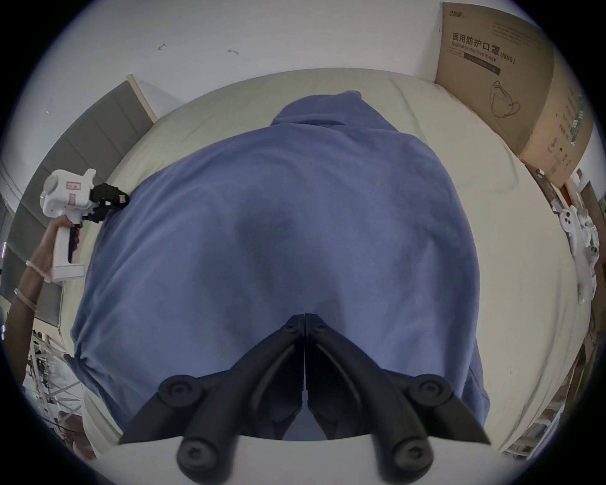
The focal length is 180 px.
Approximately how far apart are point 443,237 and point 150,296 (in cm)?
32.1

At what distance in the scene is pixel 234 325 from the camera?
0.14 metres

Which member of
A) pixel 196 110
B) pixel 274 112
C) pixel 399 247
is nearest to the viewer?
pixel 399 247

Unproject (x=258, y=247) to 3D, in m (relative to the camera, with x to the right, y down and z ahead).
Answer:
(-0.041, 0.004, 0.162)

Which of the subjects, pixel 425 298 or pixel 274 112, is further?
pixel 274 112

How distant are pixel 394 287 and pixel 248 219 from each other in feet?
0.49

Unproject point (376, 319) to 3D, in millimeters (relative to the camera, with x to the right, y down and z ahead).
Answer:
(58, 60, 125)

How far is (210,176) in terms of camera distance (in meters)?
0.21

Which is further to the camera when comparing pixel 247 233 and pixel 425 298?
pixel 247 233

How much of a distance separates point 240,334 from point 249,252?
7.4 cm

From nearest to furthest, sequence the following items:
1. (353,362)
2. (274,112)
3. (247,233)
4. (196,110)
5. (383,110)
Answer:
(353,362) → (247,233) → (383,110) → (274,112) → (196,110)

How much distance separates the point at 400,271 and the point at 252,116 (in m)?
0.37

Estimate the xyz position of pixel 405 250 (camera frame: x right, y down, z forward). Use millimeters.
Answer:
(91, 7, 144)

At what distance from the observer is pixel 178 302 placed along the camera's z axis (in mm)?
149

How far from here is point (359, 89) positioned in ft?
1.07

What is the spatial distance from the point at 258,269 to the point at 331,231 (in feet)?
0.24

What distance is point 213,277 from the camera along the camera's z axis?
15.6 cm

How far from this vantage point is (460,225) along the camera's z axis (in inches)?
5.25

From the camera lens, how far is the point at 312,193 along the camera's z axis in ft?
0.57

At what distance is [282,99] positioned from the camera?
329mm

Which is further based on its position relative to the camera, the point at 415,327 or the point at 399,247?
the point at 399,247

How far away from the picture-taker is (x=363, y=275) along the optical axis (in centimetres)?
14.0

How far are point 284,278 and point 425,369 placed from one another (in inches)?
5.76
